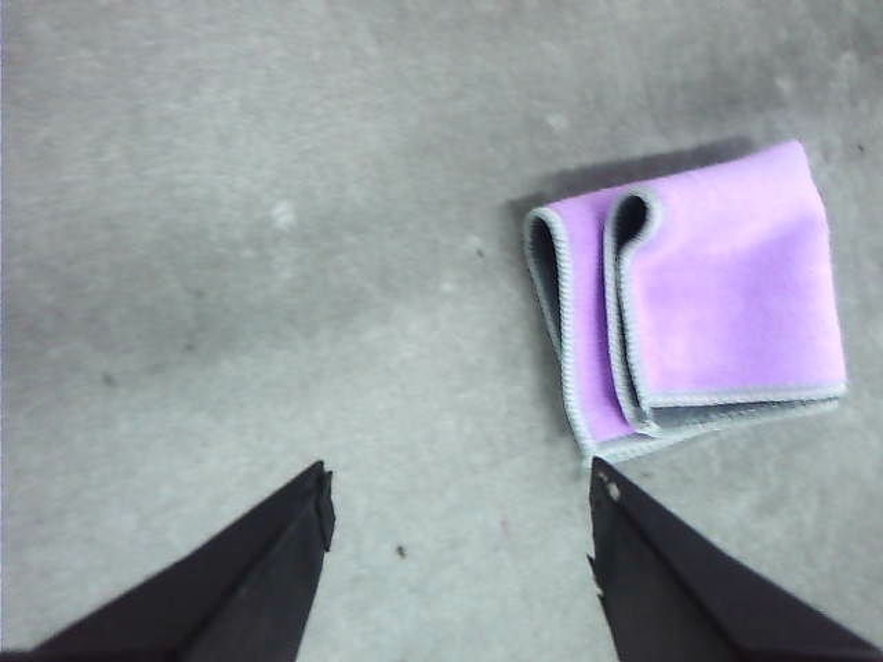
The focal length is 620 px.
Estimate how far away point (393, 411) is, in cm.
25.1
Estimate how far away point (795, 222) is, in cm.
29.7
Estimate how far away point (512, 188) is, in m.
0.27
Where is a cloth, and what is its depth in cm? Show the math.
Location: (685, 283)
Opposite edges: (661, 177), (725, 427)
Size in the image = sqrt((725 - 661)^2 + (427 - 177)^2) = 258 px
True size ≈ 11.5 cm
Distance from the camera = focal length * true size / size in the image = 620 * 11.5 / 258 = 27.6 cm
